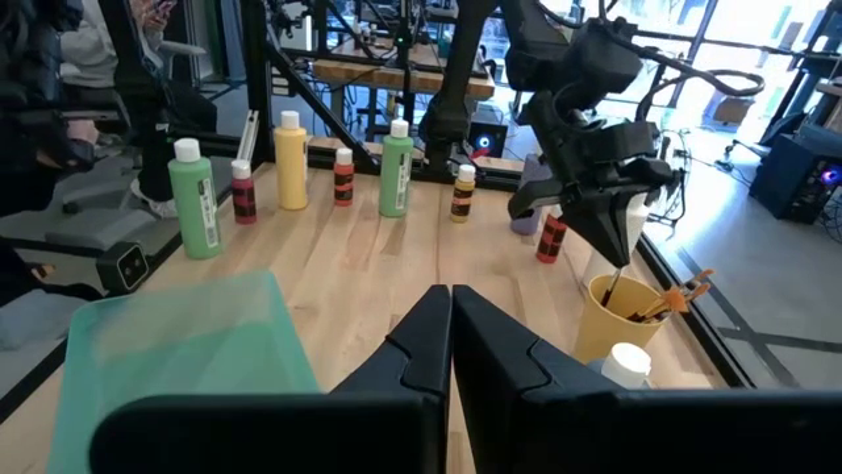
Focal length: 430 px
Operator: The yellow cup at (607,329) or the green bottle at (191,175): which one is farther away from the camera?
Robot: The green bottle.
Operator: real length of the green bottle at (191,175)? [centimetres] Spell it out.
Robot: Sixteen centimetres.
Operator: How far does the yellow bottle at (291,136) lie from the point of view of this shot? [centimetres] Spell it out.
Robot: Sixty-six centimetres.
Operator: What is the Euclidean distance between the yellow cup at (607,329) and the yellow bottle at (291,136)? [centimetres] Spell it out.
Robot: Fifty-two centimetres.
